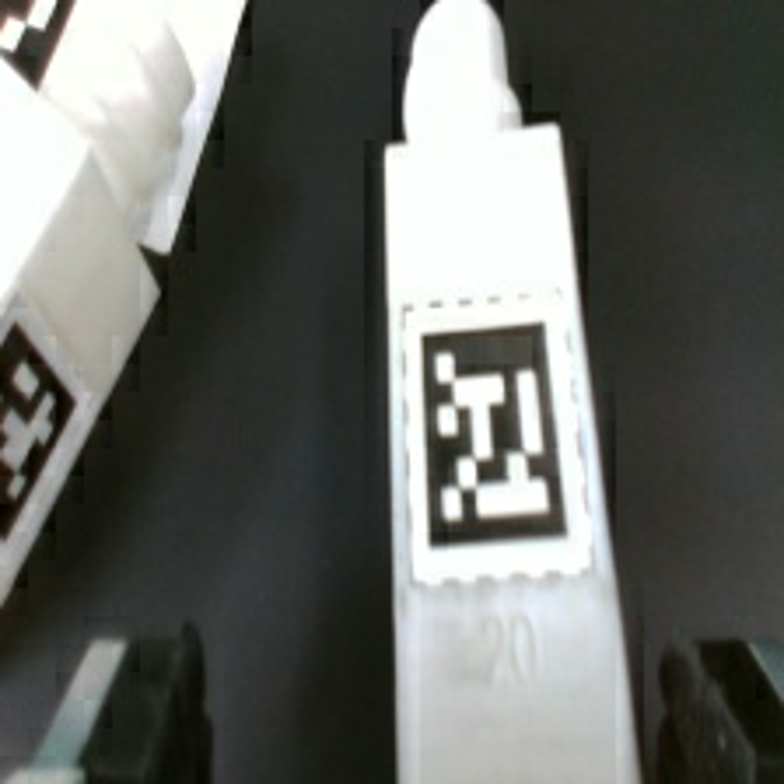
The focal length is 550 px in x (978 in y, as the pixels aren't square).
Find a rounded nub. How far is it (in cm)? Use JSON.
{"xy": [460, 82], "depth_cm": 10.5}
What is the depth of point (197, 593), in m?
0.11
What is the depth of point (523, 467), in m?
0.08
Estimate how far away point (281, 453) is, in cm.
11.6
